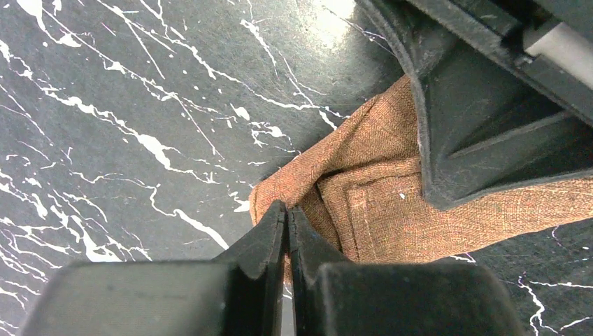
left or right for the brown woven cloth napkin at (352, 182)
A) left
B) right
B) right
If the hand keeps moving straight where it points, how far until the fingertips are level with the brown woven cloth napkin?
A) 0.028 metres
B) 0.017 metres
B) 0.017 metres
